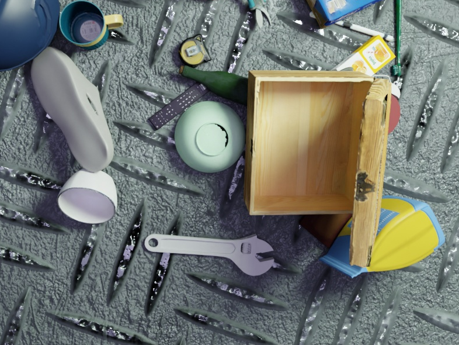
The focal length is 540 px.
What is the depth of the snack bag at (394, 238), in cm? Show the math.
Edges: (338, 270), (428, 205)
True size ≈ 22.4 cm
Apparent size = sqrt((428 - 338)^2 + (270 - 205)^2) = 111 px
Depth = focal length * true size / apparent size = 540 * 22.4 / 111 = 109.0 cm
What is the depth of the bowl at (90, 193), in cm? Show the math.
Edges: (57, 197), (117, 196)
True size ≈ 11.8 cm
Apparent size = sqrt((117 - 57)^2 + (197 - 196)^2) = 60 px
Depth = focal length * true size / apparent size = 540 * 11.8 / 60 = 106.2 cm
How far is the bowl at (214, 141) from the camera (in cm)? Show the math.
Edges: (209, 100), (209, 173)
True size ≈ 14.7 cm
Apparent size = 173 - 100 = 73 px
Depth = focal length * true size / apparent size = 540 * 14.7 / 73 = 108.7 cm
